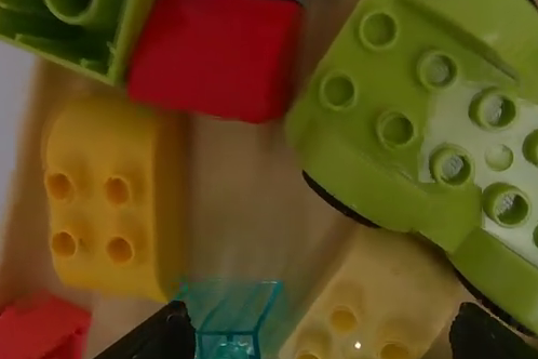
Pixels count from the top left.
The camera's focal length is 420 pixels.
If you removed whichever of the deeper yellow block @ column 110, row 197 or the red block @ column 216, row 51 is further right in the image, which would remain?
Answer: the deeper yellow block
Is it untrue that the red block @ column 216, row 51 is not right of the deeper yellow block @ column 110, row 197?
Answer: yes
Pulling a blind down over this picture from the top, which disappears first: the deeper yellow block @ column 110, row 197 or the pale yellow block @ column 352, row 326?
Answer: the deeper yellow block
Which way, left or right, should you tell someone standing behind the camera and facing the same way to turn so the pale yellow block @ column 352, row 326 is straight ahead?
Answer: right
